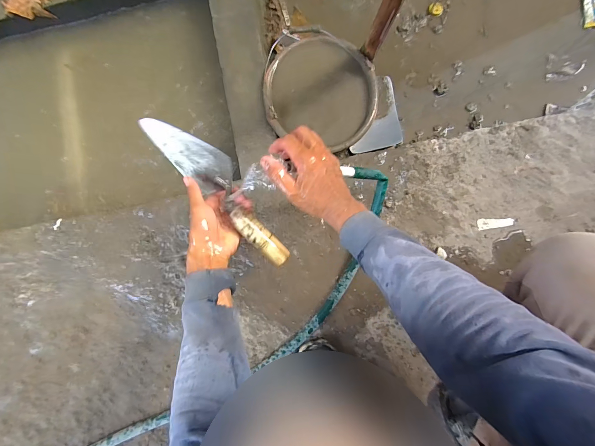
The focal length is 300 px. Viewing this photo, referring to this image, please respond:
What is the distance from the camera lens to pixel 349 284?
0.605m

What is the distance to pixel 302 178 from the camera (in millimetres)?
411

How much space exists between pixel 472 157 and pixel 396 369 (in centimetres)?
47.4

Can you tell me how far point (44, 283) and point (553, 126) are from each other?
1.198 meters

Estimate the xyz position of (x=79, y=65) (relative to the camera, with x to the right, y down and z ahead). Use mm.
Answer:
(-662, -480, 899)

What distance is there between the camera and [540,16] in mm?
926

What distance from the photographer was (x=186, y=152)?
49.3 centimetres

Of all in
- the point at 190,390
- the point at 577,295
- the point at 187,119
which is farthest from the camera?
the point at 187,119

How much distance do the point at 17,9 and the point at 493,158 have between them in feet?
4.338

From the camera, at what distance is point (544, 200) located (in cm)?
61.7

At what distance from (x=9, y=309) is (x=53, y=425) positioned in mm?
284

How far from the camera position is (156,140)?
18.98 inches

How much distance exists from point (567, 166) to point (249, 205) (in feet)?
2.163

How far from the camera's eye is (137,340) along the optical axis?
0.650 meters

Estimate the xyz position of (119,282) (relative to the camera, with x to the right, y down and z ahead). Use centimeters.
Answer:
(-40.3, 13.4, 66.8)

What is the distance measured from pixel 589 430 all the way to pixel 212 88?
36.34 inches

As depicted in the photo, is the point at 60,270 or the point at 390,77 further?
the point at 390,77

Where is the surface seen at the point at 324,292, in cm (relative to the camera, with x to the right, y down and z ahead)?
(5.7, 14.7, 62.7)

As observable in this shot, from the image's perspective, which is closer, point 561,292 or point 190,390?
point 561,292

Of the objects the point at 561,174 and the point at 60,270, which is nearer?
the point at 561,174

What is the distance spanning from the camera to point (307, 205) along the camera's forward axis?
1.383ft

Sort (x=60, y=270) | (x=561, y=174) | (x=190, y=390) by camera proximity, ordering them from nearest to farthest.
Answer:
(x=190, y=390) < (x=561, y=174) < (x=60, y=270)

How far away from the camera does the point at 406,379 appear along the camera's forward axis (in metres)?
0.595
